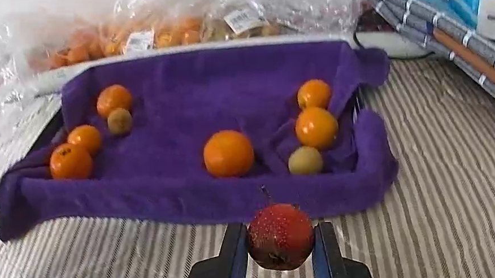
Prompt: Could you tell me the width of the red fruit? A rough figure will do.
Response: Somewhere near 2 centimeters.

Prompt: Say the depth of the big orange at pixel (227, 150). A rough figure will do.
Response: Estimated at 27 centimeters.

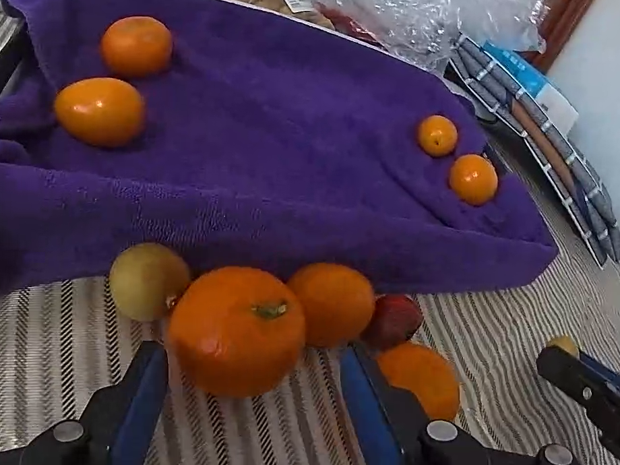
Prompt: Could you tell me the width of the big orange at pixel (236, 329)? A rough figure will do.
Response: Somewhere near 4 centimeters.

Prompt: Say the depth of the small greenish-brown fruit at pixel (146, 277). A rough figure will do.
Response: Estimated at 13 centimeters.

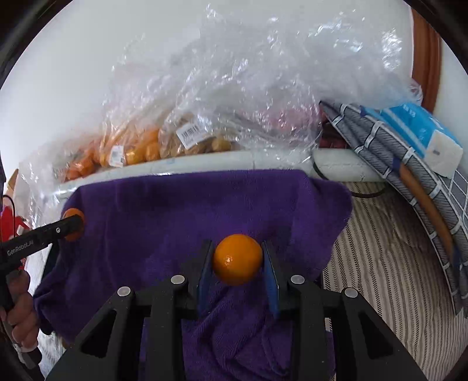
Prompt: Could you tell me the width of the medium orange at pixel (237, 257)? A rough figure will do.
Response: Somewhere near 3 centimeters.

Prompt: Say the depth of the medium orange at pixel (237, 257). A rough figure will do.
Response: Estimated at 10 centimeters.

